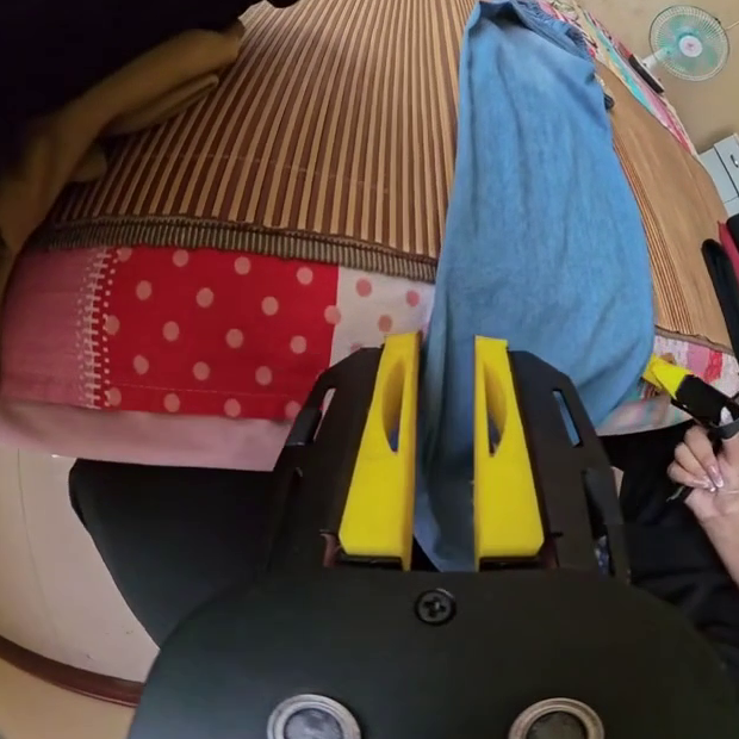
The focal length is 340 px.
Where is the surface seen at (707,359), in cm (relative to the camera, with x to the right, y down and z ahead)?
(58.5, -0.6, 38.8)

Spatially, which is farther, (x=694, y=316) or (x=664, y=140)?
(x=664, y=140)

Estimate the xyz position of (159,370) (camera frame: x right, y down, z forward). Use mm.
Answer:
(-109, 2, 158)

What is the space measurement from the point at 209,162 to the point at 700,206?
3.997 ft

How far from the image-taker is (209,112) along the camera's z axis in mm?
168

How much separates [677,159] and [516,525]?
129.4 centimetres

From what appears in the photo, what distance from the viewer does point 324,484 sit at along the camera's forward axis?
7.9 centimetres

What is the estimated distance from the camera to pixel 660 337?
0.320m

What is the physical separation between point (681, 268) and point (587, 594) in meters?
0.652

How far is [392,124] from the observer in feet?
0.704

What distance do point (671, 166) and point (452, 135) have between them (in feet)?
2.940

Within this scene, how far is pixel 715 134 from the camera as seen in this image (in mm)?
1048

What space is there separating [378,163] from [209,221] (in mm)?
117

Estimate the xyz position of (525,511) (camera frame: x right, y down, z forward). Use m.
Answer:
(0.032, 0.032, 0.064)

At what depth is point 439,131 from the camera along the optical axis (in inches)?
9.16

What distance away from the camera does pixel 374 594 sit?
51mm

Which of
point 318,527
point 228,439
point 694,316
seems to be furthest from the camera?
point 694,316

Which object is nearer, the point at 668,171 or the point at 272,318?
the point at 272,318

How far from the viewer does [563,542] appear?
5.6cm

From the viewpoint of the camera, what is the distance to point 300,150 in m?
0.184

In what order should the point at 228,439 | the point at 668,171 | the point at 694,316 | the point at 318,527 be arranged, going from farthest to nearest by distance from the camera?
the point at 668,171 → the point at 694,316 → the point at 228,439 → the point at 318,527

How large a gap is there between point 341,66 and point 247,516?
1.064ft
